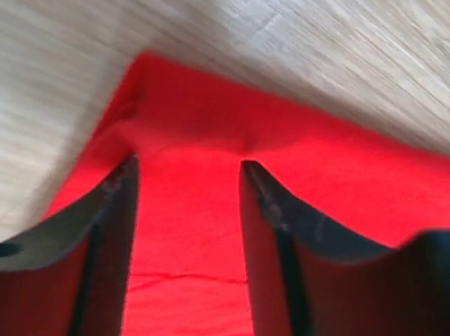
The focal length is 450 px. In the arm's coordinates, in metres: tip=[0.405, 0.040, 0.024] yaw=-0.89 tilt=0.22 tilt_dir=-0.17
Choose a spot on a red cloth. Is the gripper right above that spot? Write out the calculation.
Red cloth: pixel (192, 122)
Going straight down, the gripper lands at: (188, 149)
Error right in the image ≈ 0.001 m
Error up in the image ≈ 0.012 m
Image right, in the arm's axes = (cos(yaw), sin(yaw)) = (cos(-0.89), sin(-0.89)) = (0.629, -0.777)
Image up, in the arm's axes = (-sin(yaw), cos(yaw)) = (0.777, 0.629)
Move = error right × image right + error up × image up = 0.001 × (0.629, -0.777) + 0.012 × (0.777, 0.629) = (0.010, 0.007) m
Goal = tip + move = (0.405, 0.040) + (0.010, 0.007) = (0.415, 0.047) m
Length of the move = √(0.010² + 0.007²) = 0.012 m
Lined up (within 0.02 m)? 0.012 < 0.02, so yes
